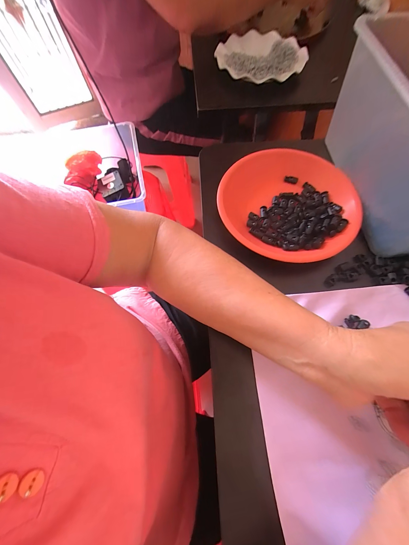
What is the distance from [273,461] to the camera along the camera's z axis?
0.686 feet

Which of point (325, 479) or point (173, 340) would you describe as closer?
point (325, 479)

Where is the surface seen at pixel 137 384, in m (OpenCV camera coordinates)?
(-0.059, 0.098, 0.188)

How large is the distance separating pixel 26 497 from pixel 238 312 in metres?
0.181

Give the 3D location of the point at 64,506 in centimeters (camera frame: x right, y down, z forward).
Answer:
(-8.6, 14.4, 13.2)

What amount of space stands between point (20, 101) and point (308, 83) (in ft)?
5.498

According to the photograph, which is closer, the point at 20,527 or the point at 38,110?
the point at 20,527

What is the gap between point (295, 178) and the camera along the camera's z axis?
346 mm

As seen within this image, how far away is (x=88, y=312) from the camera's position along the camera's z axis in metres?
0.173

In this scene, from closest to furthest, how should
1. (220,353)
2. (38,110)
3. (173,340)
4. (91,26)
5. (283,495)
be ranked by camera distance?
(283,495) < (220,353) < (173,340) < (91,26) < (38,110)

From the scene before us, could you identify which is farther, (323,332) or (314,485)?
(314,485)

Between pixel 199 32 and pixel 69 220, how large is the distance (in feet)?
1.858

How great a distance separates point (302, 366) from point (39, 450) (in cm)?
19.3

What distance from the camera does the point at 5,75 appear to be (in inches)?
45.78

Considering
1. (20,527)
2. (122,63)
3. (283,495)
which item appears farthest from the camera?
(122,63)

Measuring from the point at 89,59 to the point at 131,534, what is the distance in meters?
0.975

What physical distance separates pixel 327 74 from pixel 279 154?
27.5 centimetres

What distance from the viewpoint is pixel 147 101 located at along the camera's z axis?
26.61 inches

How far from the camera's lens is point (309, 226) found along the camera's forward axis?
29.9 centimetres

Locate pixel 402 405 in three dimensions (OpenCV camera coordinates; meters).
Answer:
(0.184, 0.124, 0.200)

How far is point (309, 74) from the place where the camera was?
44.2 centimetres

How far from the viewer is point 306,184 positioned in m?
0.341

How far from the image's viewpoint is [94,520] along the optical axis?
138mm
